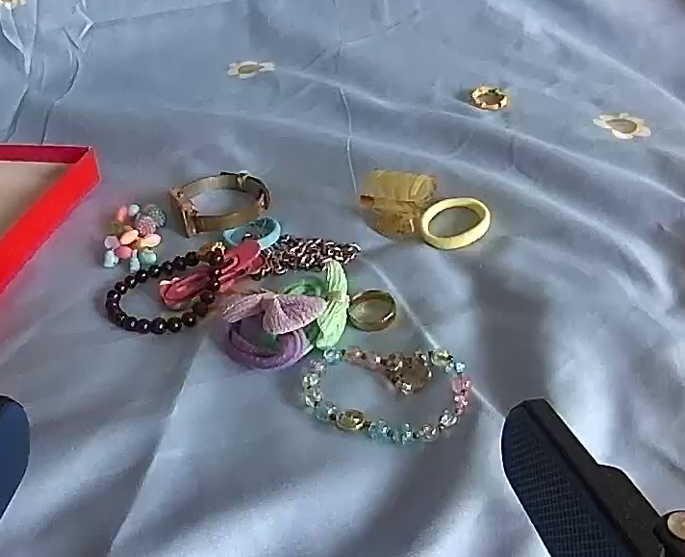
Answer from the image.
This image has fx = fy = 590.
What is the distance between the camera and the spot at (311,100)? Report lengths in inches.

18.1 inches

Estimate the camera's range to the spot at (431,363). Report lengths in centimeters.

24.8 centimeters

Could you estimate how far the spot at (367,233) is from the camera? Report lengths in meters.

0.337 meters

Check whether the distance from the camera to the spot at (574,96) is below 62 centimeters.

yes

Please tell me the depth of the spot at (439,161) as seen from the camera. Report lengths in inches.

14.3 inches

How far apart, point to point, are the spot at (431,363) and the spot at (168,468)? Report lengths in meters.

0.115 meters

